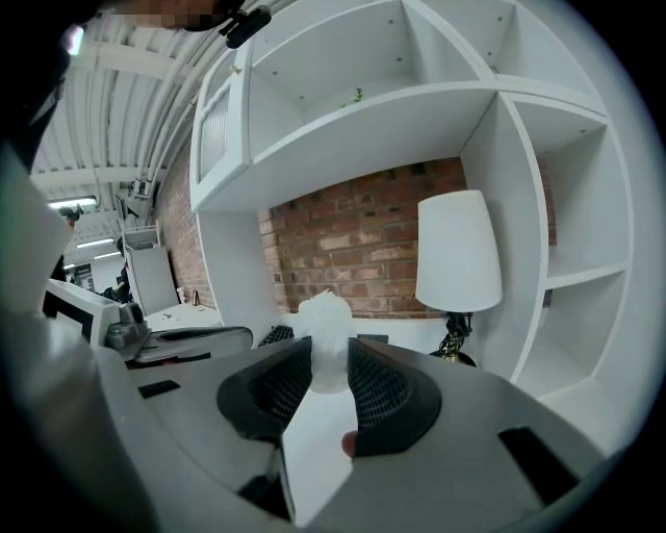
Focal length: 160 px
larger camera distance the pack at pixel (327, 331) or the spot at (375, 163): the spot at (375, 163)
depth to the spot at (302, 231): 59.0 centimeters
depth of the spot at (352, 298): 55.4 centimeters
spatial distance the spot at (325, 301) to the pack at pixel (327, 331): 2.6 centimeters
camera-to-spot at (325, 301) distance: 12.9 centimeters
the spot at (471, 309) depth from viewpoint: 17.4 centimeters
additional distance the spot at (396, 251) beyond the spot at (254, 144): 21.0 centimeters
